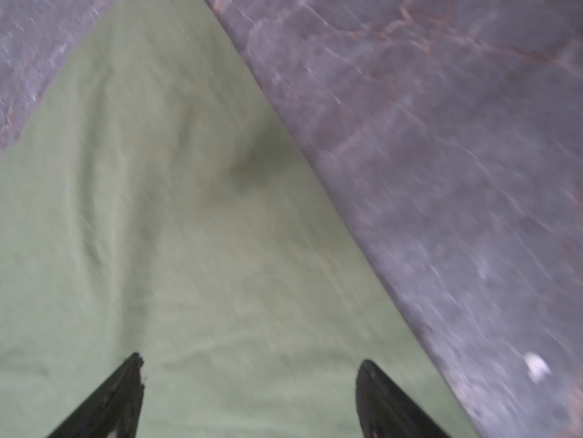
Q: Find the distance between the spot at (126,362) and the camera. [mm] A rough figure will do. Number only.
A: 82
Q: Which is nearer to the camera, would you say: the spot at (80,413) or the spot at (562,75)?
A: spot at (80,413)
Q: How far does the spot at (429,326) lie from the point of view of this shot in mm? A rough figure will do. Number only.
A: 145
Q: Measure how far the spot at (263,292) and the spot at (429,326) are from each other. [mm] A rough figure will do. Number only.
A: 86
